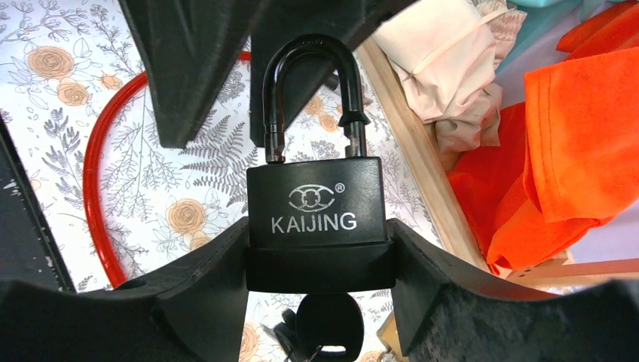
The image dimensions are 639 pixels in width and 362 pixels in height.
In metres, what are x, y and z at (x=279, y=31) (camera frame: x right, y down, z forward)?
(-0.019, -0.068, 0.145)

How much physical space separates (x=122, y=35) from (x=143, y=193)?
197mm

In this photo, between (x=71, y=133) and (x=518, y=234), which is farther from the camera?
(x=518, y=234)

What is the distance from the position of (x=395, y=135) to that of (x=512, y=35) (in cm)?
25.9

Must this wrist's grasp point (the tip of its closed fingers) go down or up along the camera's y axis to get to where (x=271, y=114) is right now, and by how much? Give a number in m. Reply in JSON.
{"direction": "up", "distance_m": 0.048}

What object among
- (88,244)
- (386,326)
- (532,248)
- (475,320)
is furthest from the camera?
(386,326)

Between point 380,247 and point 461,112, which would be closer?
point 380,247

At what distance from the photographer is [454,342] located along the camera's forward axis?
0.237 ft

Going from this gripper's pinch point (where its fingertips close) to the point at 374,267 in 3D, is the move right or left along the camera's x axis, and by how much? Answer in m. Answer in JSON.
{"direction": "right", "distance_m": 0.019}

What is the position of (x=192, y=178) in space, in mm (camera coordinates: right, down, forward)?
(-149, -7, 372)

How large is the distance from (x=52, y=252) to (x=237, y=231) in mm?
281

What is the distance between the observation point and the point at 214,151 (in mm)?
393

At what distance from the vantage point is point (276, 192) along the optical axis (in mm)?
121

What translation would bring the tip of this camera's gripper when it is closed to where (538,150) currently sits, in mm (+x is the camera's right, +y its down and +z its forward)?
(161, -44, 91)

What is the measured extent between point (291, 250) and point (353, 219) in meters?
0.024

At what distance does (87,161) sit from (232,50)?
0.995 feet

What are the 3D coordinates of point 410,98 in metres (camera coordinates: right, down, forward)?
(0.131, -0.129, 0.488)

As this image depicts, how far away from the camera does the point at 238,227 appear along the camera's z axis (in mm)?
129

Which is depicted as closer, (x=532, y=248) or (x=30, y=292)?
(x=30, y=292)

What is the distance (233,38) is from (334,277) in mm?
83

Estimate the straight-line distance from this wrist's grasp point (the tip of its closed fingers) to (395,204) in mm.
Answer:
364

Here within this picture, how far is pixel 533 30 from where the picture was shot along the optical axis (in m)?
0.542

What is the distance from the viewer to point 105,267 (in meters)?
0.301

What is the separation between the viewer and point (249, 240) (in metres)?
0.129

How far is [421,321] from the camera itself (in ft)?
0.311

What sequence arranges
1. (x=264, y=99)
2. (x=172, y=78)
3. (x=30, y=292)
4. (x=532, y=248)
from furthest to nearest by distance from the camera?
(x=532, y=248) > (x=264, y=99) > (x=172, y=78) > (x=30, y=292)

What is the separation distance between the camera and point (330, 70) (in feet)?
0.462
